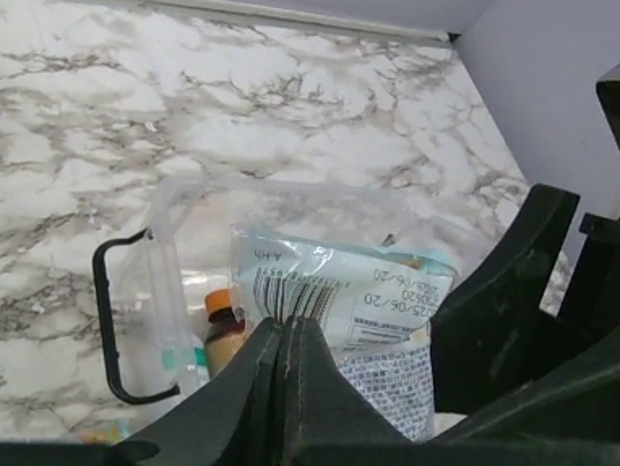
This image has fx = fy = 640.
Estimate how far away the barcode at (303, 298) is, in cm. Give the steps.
True size: about 1.9 cm
Opposite edges: (254, 293), (331, 301)
Size in pixels = sqrt((331 - 254)^2 + (301 - 293)^2) = 77 px
Distance from the camera = focal length * true size / size in pixels = 640 * 1.9 / 77 = 15.8 cm
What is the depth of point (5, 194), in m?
0.48
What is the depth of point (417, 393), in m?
0.18
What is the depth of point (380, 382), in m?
0.17
